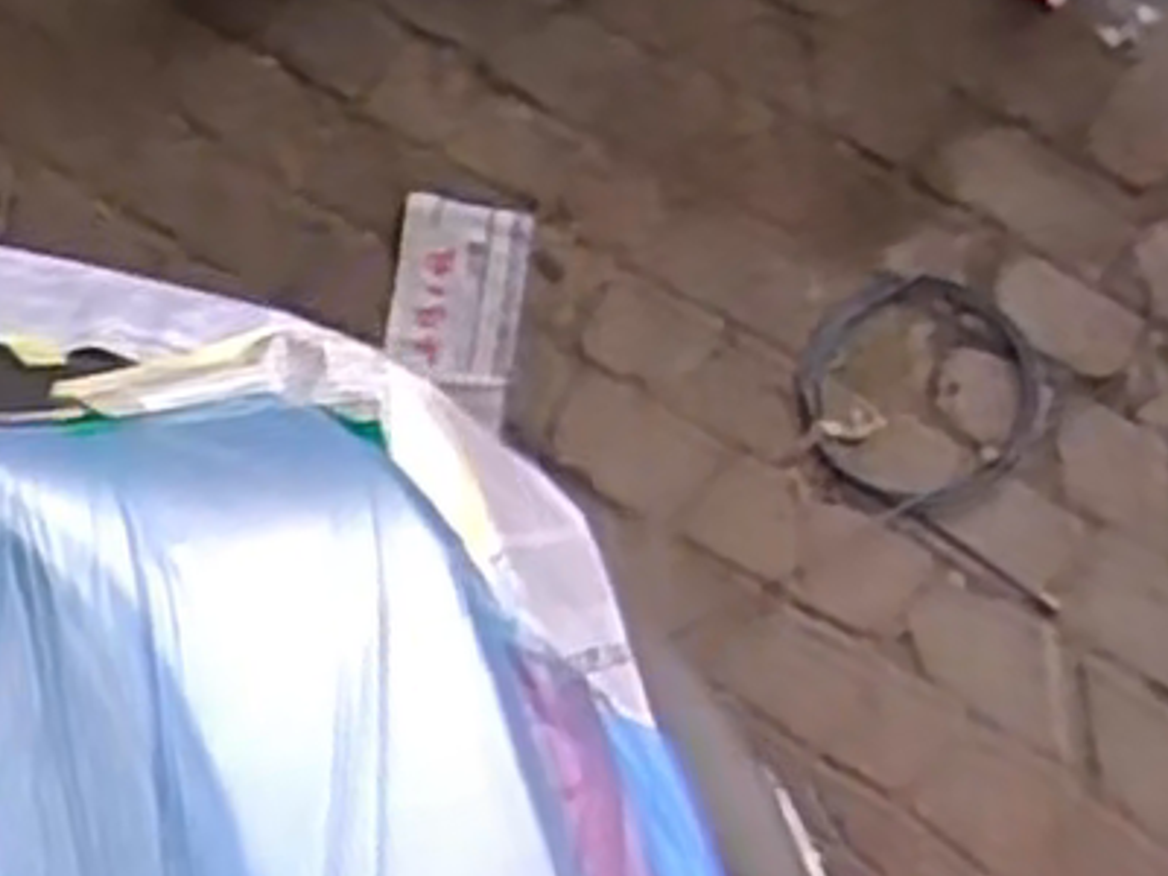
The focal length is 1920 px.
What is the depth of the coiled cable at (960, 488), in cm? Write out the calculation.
Edges: (873, 279), (1055, 615)
True size ≈ 39.2 cm
Size in the image = √((1055 - 873)² + (615 - 279)²) = 382 px
Distance from the camera = focal length × true size / size in the image = 1920 × 39.2 / 382 = 197.0 cm
